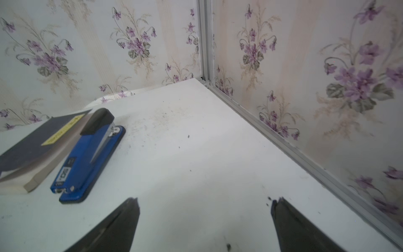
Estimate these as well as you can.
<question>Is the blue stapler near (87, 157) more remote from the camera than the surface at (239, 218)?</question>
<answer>Yes</answer>
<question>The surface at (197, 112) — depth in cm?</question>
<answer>About 35.3 centimetres from the camera.</answer>
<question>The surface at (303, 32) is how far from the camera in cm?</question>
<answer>It's about 24.0 centimetres away.</answer>
